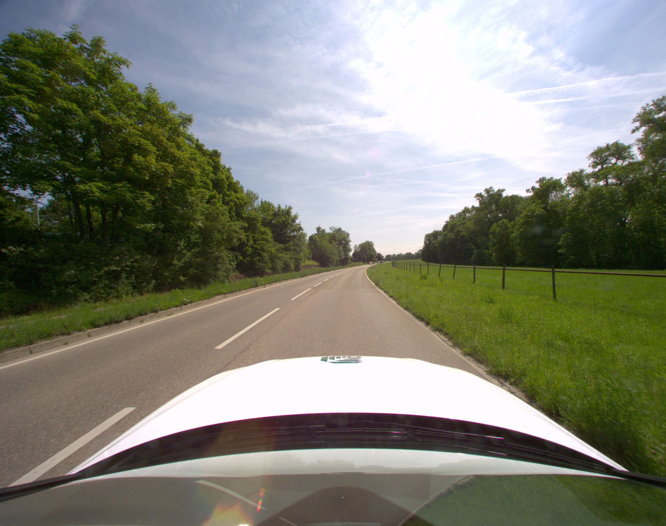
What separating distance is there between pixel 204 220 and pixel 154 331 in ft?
43.7

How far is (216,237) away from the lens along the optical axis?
17003mm

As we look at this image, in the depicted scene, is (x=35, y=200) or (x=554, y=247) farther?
(x=554, y=247)

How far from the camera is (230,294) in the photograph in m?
12.1

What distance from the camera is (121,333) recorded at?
580 cm

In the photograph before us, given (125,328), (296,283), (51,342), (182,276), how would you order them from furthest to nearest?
(296,283), (182,276), (125,328), (51,342)

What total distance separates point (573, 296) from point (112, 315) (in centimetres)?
1525

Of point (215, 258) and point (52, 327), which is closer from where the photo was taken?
point (52, 327)

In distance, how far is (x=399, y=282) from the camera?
15.4 metres

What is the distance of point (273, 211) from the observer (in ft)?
141

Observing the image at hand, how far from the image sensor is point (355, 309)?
7837 mm

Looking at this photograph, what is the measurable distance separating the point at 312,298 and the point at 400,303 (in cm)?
373

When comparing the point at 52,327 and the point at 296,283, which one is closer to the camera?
the point at 52,327

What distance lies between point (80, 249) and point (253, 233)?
2095cm

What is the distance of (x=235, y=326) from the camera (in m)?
6.09

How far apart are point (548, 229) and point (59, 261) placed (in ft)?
324

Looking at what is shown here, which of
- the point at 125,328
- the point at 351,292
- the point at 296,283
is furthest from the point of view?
the point at 296,283

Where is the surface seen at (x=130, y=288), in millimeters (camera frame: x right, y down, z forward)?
(-9436, 1200, 11357)

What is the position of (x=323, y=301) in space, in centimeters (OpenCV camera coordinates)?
(-56, 153, 969)

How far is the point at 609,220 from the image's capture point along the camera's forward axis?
51925 millimetres

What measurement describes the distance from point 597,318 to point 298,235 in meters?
37.9

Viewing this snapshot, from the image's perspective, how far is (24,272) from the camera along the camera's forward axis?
8.86 metres

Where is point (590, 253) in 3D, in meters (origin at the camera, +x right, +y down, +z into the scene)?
(57.58, -1.77, 56.70)
